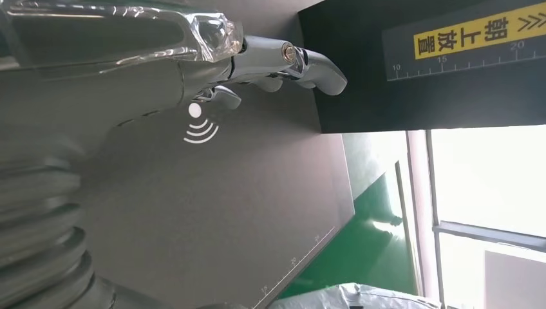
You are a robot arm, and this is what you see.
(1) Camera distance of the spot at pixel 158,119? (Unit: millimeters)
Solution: 203 millimeters.
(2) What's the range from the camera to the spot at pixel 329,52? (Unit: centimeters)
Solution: I'd estimate 31.4 centimeters.
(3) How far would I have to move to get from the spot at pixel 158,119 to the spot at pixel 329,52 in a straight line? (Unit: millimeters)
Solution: About 205 millimeters, straight-line.
